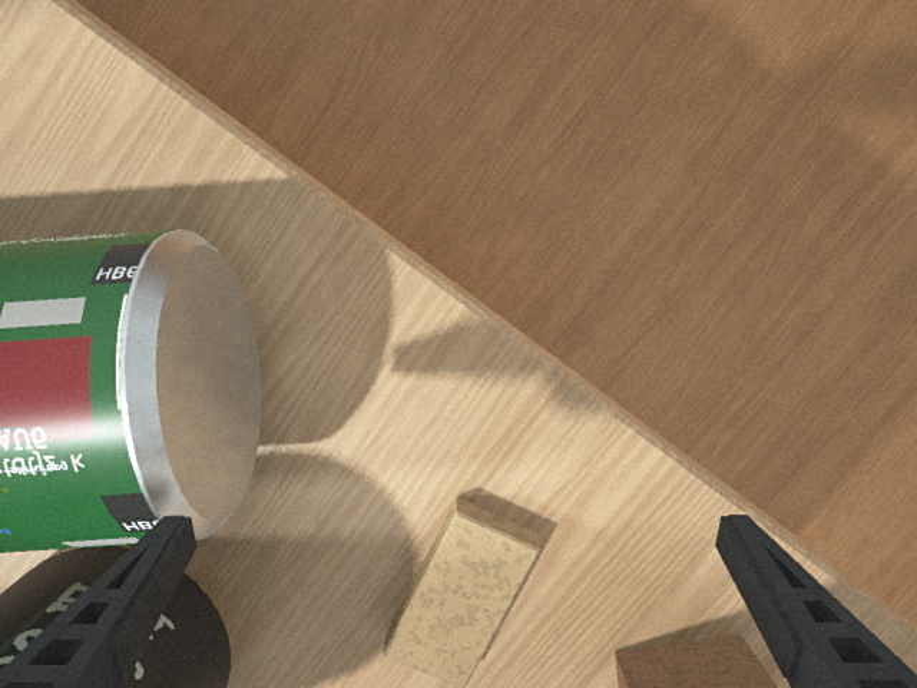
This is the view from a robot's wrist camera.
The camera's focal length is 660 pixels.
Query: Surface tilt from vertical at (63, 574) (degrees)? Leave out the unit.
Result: 0
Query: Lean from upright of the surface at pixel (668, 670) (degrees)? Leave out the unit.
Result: 0
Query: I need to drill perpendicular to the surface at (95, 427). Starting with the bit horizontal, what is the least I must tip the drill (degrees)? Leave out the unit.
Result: 88
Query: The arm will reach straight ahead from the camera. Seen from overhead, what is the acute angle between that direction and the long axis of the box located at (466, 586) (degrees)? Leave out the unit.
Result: 28
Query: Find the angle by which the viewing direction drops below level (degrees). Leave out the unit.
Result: 80
